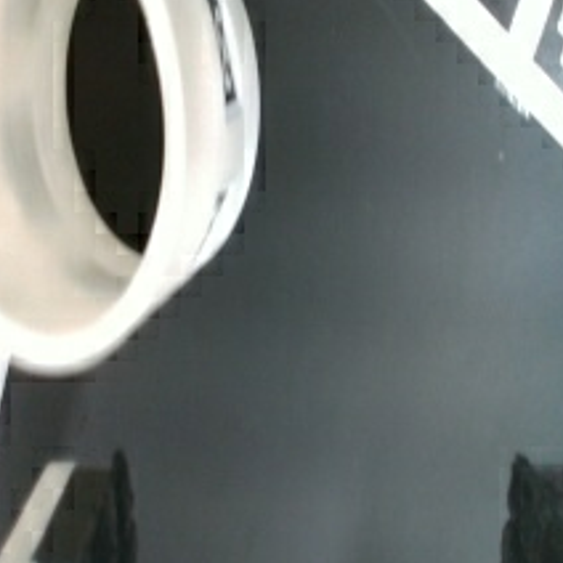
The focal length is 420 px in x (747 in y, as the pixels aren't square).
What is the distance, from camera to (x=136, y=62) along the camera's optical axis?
0.615 feet

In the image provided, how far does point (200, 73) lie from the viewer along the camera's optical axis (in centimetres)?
10.9

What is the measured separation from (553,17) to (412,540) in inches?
6.25

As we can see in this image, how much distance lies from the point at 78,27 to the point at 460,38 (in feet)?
0.558

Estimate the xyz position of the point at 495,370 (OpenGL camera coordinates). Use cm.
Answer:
(10.8, -2.5, -21.1)

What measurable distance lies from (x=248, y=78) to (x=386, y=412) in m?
0.116

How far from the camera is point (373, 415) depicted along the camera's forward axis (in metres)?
0.213

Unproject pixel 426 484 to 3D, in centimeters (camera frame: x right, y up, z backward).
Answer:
(7.6, -6.0, -21.9)

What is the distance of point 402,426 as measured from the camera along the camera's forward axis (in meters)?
0.214

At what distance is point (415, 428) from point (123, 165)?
160 millimetres

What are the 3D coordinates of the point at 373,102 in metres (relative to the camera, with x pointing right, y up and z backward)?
(0.042, 0.046, -0.192)

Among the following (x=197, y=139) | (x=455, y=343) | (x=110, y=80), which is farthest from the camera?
(x=455, y=343)

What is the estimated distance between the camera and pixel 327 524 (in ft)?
0.722

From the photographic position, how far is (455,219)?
200mm

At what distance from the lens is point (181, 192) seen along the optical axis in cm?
9.6

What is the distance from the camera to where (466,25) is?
18.8cm

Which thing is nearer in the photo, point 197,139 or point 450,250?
point 197,139

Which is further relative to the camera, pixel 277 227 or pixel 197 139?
pixel 277 227

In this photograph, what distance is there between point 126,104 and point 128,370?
71 millimetres

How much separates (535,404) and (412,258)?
0.261 ft

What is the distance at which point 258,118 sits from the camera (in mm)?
189

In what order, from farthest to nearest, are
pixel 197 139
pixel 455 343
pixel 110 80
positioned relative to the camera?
pixel 455 343
pixel 110 80
pixel 197 139
